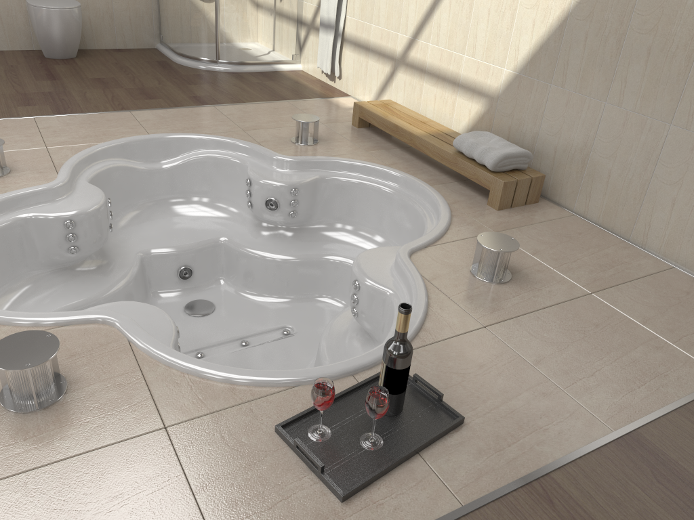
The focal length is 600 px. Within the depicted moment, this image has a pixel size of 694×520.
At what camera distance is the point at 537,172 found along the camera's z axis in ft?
9.04

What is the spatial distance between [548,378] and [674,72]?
4.38ft

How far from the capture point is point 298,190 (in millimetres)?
2909

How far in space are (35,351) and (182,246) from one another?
5.19 feet

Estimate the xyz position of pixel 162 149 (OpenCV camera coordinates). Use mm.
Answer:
(-957, -576, 3126)

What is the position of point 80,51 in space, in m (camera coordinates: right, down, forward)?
(-2.06, -1.61, 4.65)

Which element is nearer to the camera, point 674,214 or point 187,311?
point 674,214

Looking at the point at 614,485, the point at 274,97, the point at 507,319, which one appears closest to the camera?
the point at 614,485

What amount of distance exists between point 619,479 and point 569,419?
195mm

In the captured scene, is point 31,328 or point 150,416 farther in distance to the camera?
point 31,328

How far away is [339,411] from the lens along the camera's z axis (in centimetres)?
149

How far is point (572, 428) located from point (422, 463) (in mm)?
424

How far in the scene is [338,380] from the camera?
5.27 feet

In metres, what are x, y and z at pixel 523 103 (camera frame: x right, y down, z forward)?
(0.85, -0.75, 2.89)

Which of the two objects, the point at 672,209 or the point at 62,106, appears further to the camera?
the point at 62,106

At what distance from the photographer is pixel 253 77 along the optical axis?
14.5 feet

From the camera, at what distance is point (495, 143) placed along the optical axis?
111 inches

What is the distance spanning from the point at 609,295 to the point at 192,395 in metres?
1.47

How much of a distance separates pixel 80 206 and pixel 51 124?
3.15ft

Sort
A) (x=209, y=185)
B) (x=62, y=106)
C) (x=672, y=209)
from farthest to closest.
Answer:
(x=62, y=106)
(x=209, y=185)
(x=672, y=209)

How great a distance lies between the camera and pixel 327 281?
305cm

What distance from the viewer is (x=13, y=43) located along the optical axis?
4.47 meters

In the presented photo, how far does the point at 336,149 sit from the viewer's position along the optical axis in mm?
3211
